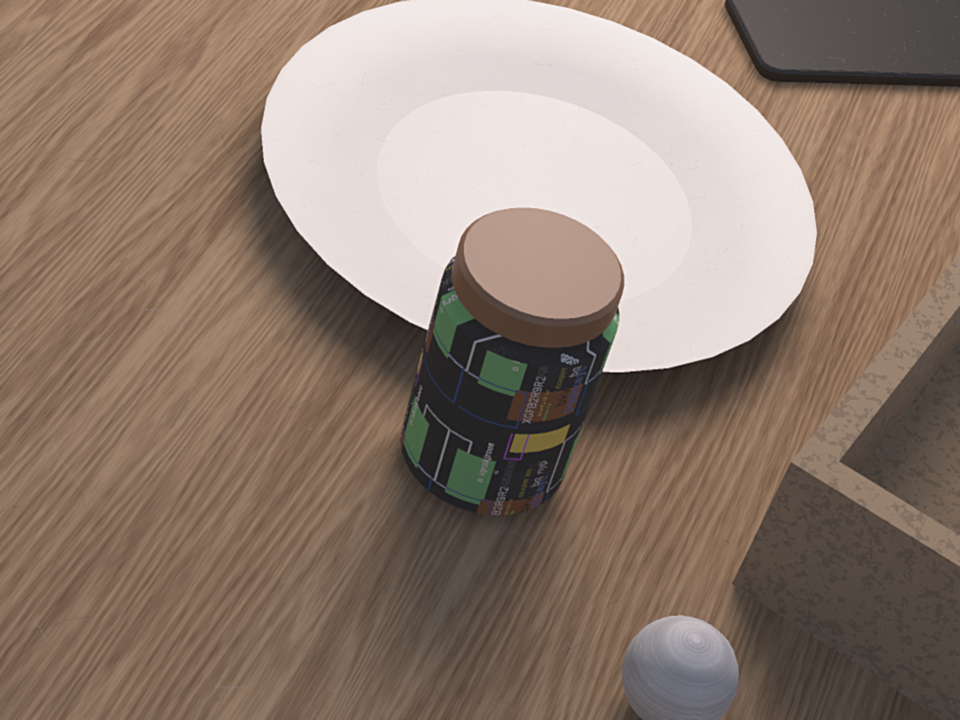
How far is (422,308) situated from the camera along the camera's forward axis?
0.824 meters

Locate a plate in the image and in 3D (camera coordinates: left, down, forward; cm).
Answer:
[546,134], at (-3.3, -11.1, 94.8)

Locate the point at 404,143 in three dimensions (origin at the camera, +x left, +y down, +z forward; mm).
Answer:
(36, -103, 920)

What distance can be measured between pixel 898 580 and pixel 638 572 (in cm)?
10.4

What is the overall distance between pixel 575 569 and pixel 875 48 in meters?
0.426

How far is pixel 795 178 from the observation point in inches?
36.91

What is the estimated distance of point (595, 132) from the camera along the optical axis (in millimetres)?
957

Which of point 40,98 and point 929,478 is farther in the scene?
point 40,98

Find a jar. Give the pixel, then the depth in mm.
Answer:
(511,360), 705 mm

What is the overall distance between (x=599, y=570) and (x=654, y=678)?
8.1cm

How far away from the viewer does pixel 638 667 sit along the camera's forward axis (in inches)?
27.44

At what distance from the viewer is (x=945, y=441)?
2.805ft

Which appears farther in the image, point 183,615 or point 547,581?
point 547,581

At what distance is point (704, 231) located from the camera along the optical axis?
3.012 feet

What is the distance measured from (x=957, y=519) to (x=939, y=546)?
12.0 centimetres

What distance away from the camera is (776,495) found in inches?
28.96

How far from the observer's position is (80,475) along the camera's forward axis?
744 mm

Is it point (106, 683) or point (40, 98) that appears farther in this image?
point (40, 98)

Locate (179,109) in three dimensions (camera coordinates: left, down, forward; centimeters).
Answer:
(14.2, -11.8, 90.9)
